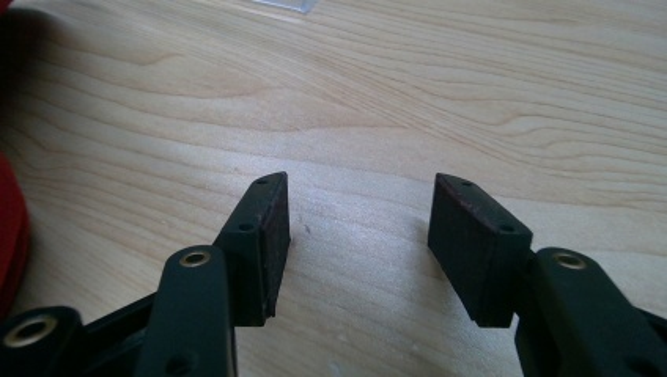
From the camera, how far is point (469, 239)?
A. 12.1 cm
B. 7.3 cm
B.
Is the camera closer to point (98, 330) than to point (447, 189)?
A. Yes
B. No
A.
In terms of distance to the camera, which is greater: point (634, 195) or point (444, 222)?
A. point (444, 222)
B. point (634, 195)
B.
